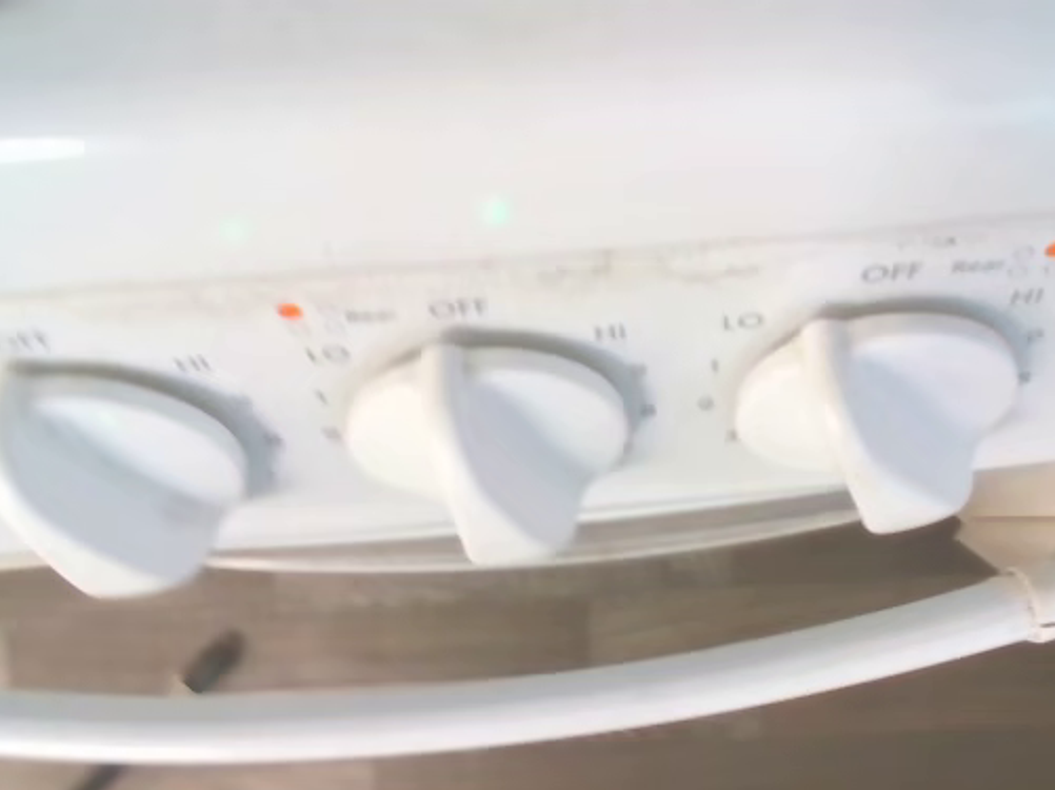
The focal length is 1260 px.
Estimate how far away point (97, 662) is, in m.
1.10
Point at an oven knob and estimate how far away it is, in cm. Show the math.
Location: (106, 472)
Endpoints: (35, 551), (139, 385)
Span in pixels = √((139 − 35)² + (551 − 385)²) = 196 px
Actual span ≈ 3.3 cm
Depth = focal length × actual span / span in pixels = 1260 × 3.3 / 196 = 21.2 cm
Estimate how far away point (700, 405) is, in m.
0.24
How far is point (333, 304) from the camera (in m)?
0.20
